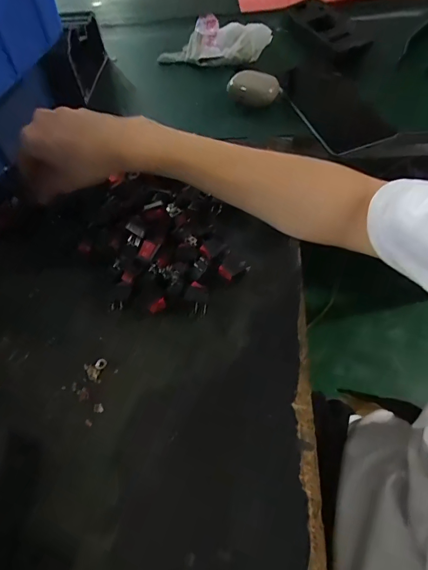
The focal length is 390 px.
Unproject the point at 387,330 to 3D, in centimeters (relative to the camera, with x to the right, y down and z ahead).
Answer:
(49.0, 12.8, 110.6)

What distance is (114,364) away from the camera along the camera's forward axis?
30.2 cm

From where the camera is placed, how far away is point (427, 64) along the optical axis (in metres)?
0.512

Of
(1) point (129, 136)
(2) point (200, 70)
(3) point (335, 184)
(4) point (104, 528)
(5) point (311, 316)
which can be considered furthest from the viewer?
(5) point (311, 316)

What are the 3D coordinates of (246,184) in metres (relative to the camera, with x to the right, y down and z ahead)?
(0.028, -0.086, 0.335)

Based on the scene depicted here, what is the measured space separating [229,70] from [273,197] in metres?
0.258

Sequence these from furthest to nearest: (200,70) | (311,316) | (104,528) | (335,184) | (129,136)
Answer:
1. (311,316)
2. (200,70)
3. (335,184)
4. (129,136)
5. (104,528)

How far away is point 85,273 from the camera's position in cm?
34.3

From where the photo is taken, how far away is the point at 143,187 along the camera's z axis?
371mm

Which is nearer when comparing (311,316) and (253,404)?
(253,404)

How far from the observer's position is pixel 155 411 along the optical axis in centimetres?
28.0

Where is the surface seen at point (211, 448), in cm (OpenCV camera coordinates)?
(-0.2, 11.2, 26.8)

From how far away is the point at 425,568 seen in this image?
287 mm

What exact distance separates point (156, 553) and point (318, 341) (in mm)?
838

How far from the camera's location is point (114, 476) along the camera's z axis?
0.261m

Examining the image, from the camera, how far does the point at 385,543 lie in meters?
0.310

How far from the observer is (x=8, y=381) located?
0.997ft

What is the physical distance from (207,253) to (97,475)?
0.614 feet

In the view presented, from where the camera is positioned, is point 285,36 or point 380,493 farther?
point 285,36

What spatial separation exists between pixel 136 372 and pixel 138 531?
0.336ft

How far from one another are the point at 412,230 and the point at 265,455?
7.39 inches

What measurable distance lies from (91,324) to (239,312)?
0.122 meters

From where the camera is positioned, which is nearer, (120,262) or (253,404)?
(253,404)
